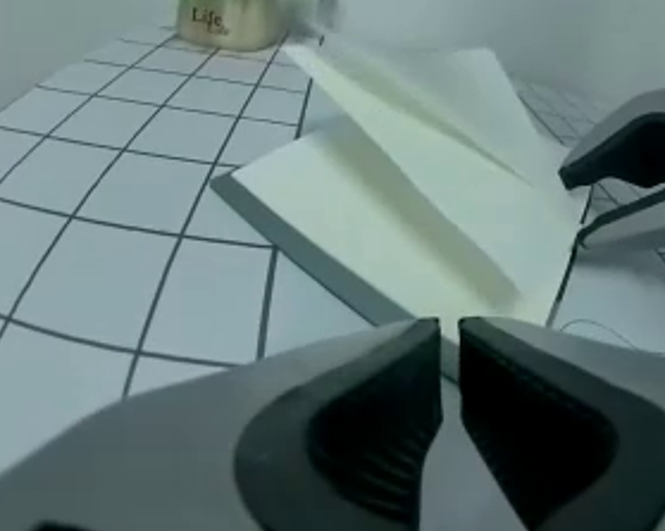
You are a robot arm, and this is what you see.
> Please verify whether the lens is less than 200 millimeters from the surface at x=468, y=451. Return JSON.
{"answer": true}
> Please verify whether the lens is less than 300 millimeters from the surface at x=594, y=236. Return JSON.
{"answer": true}
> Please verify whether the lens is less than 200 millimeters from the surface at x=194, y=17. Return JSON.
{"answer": false}
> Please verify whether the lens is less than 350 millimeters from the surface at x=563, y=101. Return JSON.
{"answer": false}
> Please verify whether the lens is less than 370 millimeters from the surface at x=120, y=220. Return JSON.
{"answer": true}
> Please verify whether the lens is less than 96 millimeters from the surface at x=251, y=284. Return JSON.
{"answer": false}
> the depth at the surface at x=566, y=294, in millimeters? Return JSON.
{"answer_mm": 202}
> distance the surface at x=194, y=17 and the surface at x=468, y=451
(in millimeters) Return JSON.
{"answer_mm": 479}
